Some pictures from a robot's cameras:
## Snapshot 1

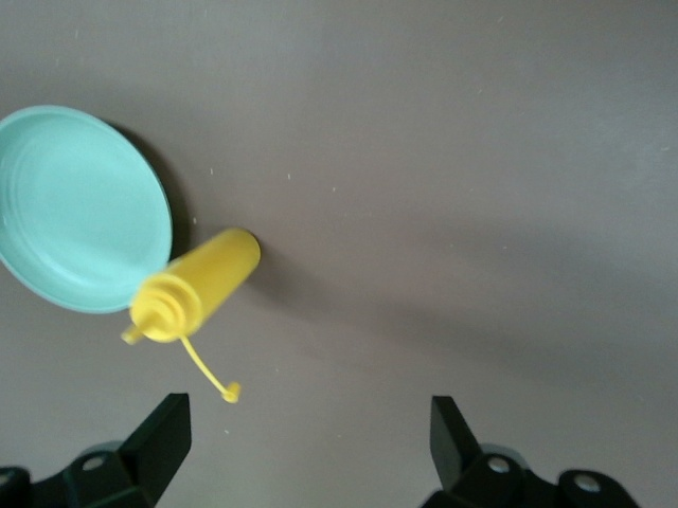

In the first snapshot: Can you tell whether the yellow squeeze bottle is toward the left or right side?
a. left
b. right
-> a.
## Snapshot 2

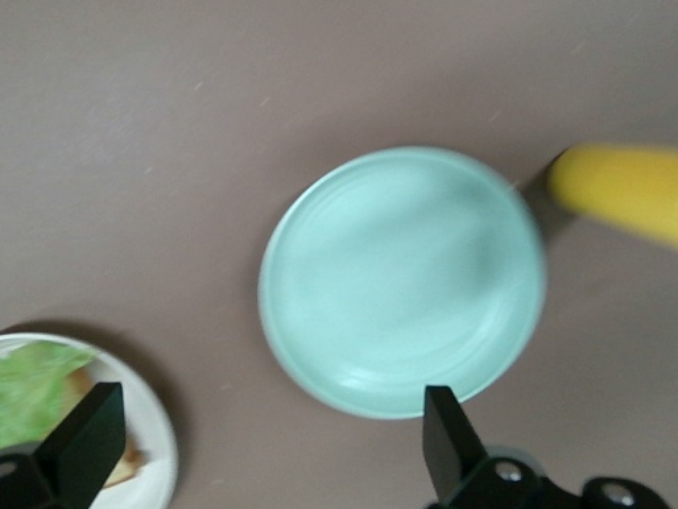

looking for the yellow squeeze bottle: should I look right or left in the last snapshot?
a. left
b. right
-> b.
